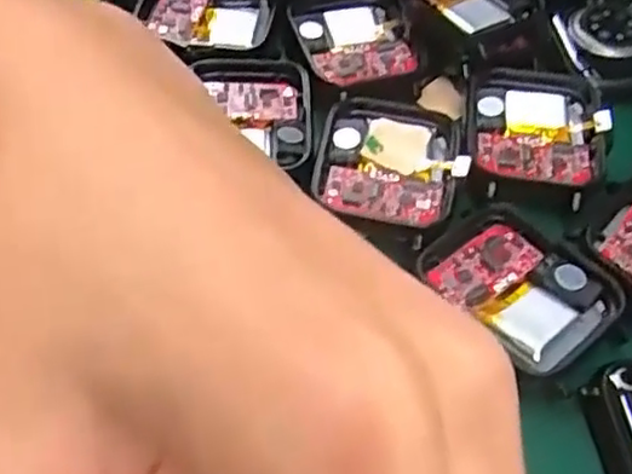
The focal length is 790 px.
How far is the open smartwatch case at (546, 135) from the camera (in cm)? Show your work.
Endpoints: (467, 131), (608, 131)
Real span ≈ 3.9 cm
Span in pixels = 608 - 467 = 141 px
Distance from the camera = focal length * real span / span in pixels = 790 * 3.9 / 141 = 21.9 cm
